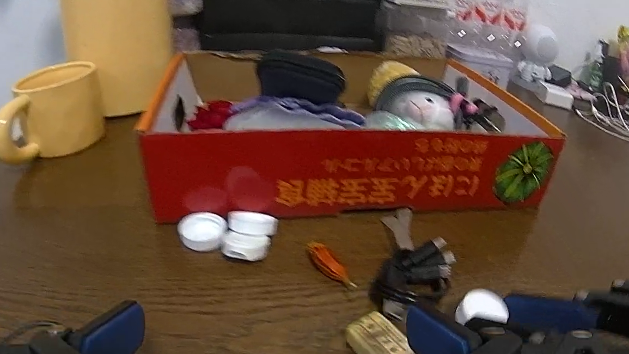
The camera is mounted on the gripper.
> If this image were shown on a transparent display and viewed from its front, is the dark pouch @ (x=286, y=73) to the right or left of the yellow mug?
right
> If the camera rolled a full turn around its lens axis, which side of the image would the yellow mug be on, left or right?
left
